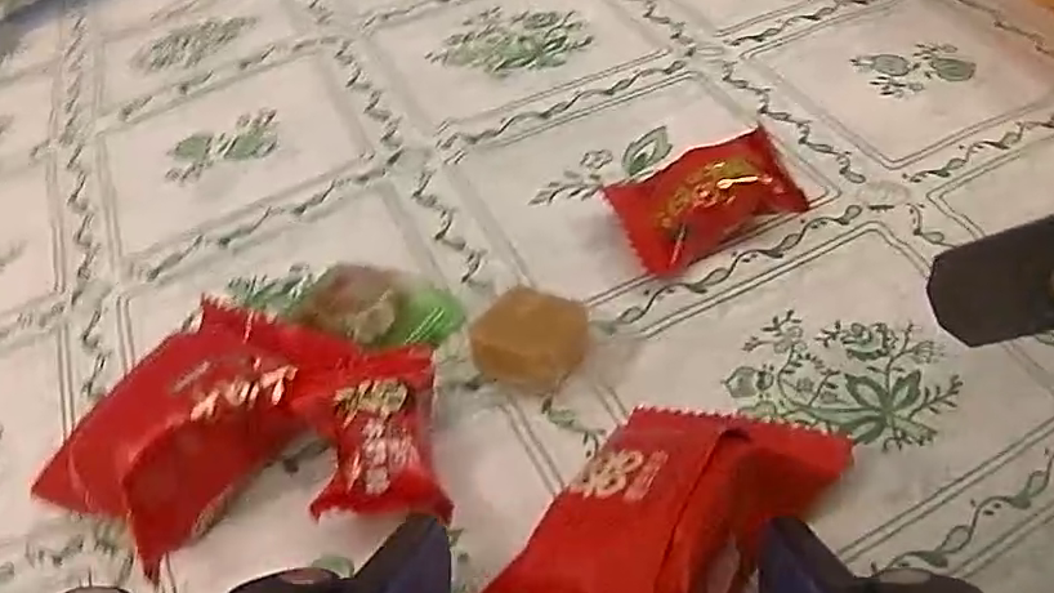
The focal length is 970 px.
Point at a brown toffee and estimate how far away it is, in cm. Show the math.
Position in the image: (527, 337)
Endpoints: (470, 322), (587, 359)
Size in the image = sqrt((587 - 470)**2 + (359 - 322)**2) = 123 px
Actual size ~ 2.6 cm
Depth = focal length * actual size / size in the image = 970 * 2.6 / 123 = 20.5 cm
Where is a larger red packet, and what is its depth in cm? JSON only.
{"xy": [183, 417], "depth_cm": 17.2}
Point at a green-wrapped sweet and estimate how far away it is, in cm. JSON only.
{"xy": [383, 311], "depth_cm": 21.2}
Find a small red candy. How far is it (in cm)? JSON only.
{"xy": [376, 449], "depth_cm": 17.7}
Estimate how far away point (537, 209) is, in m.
0.252
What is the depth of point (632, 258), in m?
0.235
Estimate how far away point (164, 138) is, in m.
0.298
